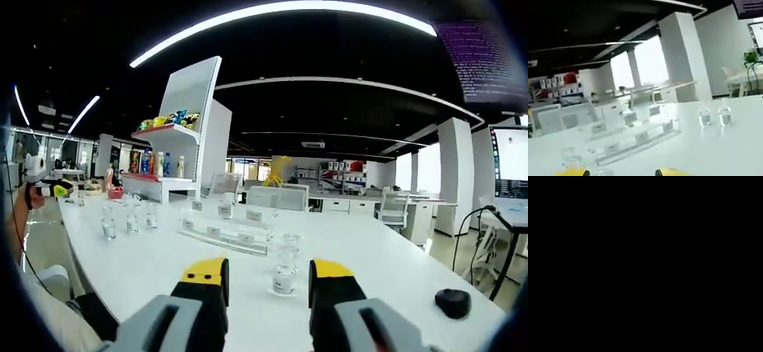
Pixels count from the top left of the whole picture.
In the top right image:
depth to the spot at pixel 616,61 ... 5.87m
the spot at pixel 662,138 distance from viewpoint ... 0.64m
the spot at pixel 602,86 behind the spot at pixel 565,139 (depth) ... 5.08m
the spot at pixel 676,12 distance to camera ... 4.72m
